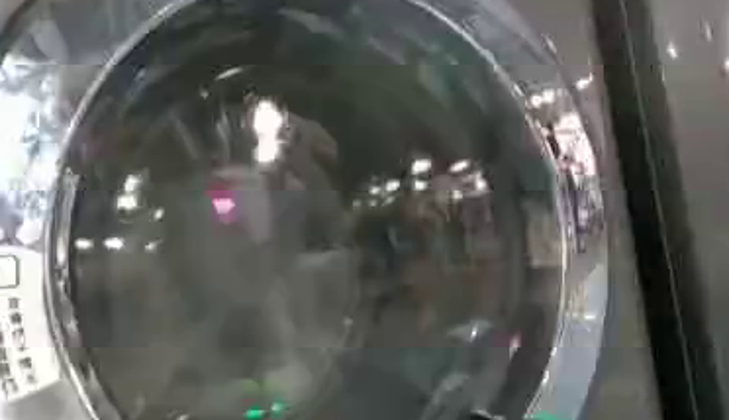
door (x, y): (269, 224)
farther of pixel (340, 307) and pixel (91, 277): Pixel (340, 307)
